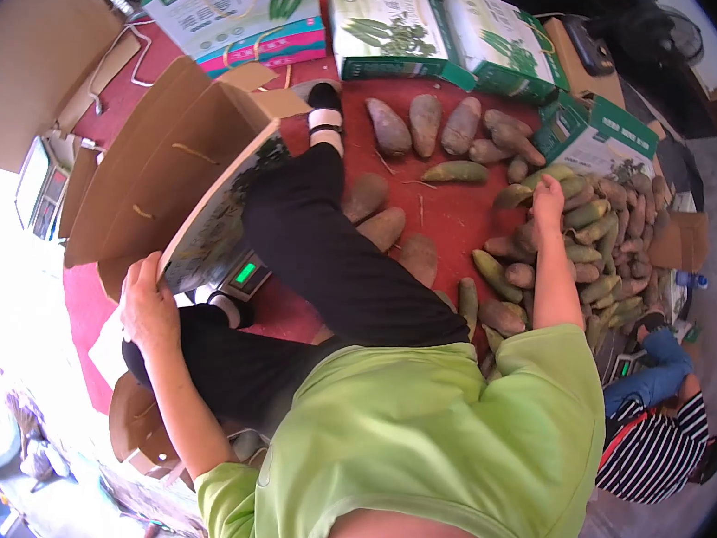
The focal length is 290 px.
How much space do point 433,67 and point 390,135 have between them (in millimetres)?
239

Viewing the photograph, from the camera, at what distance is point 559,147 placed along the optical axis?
1.855ft

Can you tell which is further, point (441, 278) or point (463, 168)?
point (441, 278)

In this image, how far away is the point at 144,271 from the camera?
256 millimetres

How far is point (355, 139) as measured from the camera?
680 millimetres

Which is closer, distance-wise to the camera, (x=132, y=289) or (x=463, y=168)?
(x=132, y=289)

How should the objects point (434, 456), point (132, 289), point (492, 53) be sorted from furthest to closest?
point (492, 53), point (132, 289), point (434, 456)

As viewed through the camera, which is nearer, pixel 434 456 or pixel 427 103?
pixel 434 456

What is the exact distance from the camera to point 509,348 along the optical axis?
30.6cm

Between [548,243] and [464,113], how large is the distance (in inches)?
17.29

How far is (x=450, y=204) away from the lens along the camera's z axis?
71.9cm

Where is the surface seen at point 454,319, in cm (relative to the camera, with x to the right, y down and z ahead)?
(14.2, 7.5, 39.7)

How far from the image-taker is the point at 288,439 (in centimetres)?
26.7

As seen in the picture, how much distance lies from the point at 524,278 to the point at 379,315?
1.636ft

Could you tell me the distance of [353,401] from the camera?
0.28m

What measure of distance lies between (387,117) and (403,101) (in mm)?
139

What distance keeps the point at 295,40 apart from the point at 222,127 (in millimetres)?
383

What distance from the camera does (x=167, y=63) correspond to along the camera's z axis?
630mm

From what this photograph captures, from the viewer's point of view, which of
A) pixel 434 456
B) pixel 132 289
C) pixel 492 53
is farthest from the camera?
pixel 492 53

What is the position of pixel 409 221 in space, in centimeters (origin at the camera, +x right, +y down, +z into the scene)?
(13.4, -12.4, 73.4)

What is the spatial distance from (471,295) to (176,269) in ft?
2.20

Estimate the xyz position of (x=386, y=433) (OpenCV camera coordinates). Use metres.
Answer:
(0.026, 0.147, 0.224)

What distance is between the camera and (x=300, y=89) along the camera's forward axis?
0.58m
